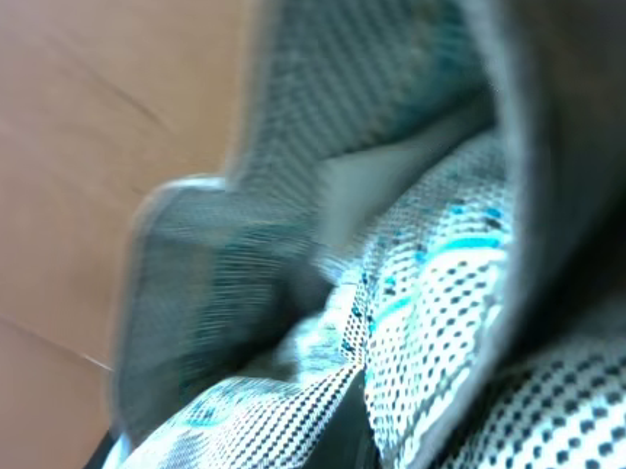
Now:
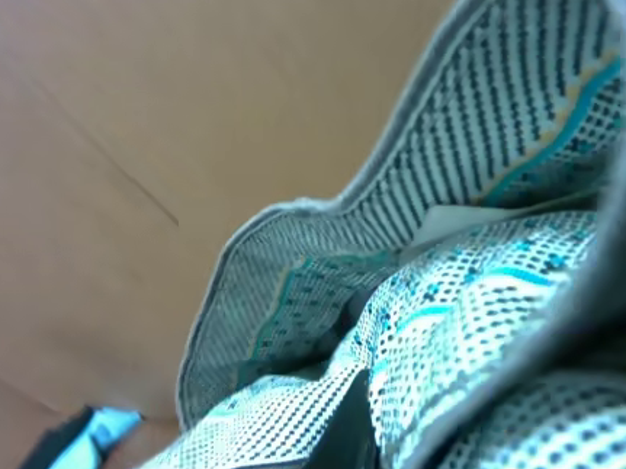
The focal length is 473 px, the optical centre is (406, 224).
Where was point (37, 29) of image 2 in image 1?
out of view
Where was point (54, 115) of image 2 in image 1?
[3, 14]
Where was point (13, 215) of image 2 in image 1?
[13, 154]
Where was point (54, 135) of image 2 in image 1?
[12, 41]
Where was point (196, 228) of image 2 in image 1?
[169, 117]
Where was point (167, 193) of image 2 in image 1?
[131, 81]
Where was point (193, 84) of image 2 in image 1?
out of view
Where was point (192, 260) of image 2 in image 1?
[178, 160]
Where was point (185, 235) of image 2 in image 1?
[162, 130]
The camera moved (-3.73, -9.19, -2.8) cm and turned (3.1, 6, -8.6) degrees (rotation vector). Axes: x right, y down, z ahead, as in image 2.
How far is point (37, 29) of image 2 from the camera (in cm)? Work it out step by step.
Same point in image 1: out of view, so can't triangulate
Depth ≈ 28.1 cm
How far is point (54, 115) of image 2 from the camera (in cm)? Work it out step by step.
Same point in image 1: (3, 14)
Lens distortion: small
With the camera's turn undone = (3, 14) rotated by (-3.1, -6, 8.6) degrees = (-40, -40)
Parallax in y = -40 - 115 = -155 px
Pixels from centre = -40 - 224 = -264 px
Depth = (focal length * move down - pixels from centre * move ahead) / parallax = (473 * (-9.19) - (-264) * (-2.8)) / (-155) = (-4346.87 - 739.2) / (-155) = -5086.07 / (-155) = 32.8 cm
